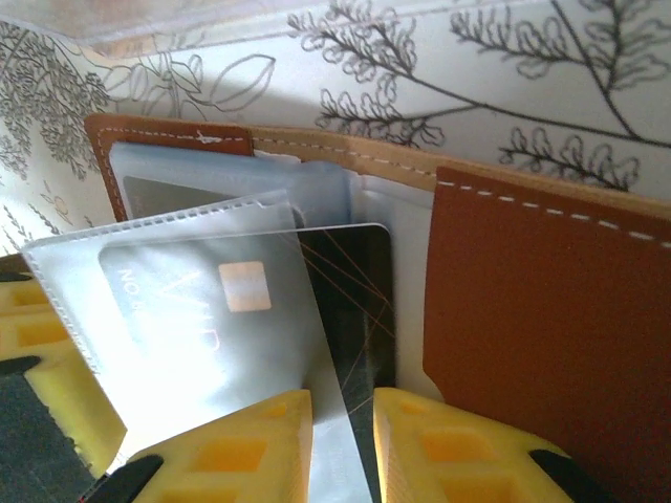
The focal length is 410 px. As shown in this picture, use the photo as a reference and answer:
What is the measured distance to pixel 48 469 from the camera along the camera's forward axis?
8.8 centimetres

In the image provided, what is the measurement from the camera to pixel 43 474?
0.087 m

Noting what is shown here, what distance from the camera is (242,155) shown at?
0.086m

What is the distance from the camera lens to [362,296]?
79 millimetres

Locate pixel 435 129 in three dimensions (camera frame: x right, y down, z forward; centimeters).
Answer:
(1.6, -2.0, 6.8)

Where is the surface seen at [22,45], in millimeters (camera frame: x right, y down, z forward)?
(-94, -61, 120)

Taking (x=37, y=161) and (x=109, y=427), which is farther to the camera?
(x=37, y=161)

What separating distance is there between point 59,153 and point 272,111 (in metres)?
0.098

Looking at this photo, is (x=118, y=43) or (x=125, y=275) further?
(x=118, y=43)

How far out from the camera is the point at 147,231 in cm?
7.2

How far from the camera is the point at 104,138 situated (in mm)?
114

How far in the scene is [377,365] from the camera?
0.085m

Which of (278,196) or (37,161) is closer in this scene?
(278,196)

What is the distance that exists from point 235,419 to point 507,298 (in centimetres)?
5.2

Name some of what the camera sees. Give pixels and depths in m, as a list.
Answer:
- card holder (545, 314): 0.061 m
- grey VIP card (199, 314): 0.081 m
- dark card (351, 304): 0.080 m

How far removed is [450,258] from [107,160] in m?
0.102

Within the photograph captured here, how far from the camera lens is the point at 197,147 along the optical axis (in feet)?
0.301

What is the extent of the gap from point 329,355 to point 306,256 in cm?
2.3
